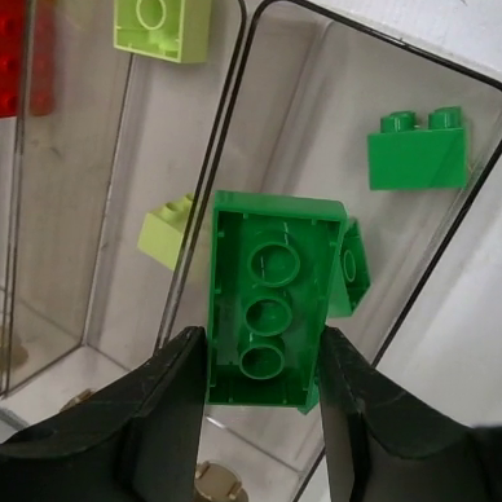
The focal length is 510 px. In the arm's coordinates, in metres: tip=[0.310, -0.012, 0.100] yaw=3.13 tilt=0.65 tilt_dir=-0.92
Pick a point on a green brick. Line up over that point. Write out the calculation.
Green brick: at (271, 295)
Spot straight below the gripper: (260, 337)
Offset right in the picture: about 0.011 m
Offset up in the picture: about 0.021 m
Picture right, in the arm's axes = (cos(yaw), sin(yaw)) = (cos(3.13), sin(3.13)) = (-1.000, 0.012)
Picture up, in the arm's axes = (-sin(yaw), cos(yaw)) = (-0.012, -1.000)
Move = offset right * picture right + offset up * picture up = 0.011 * (-1.000, 0.012) + 0.021 * (-0.012, -1.000) = (-0.011, -0.021) m
Goal = tip + move = (0.310, -0.012) + (-0.011, -0.021) = (0.299, -0.033) m
Distance to move = sqrt((-0.011)^2 + (-0.021)^2) = 0.024 m
Lined up to begin with (within 0.02 m)? 0.024 >= 0.02, so no
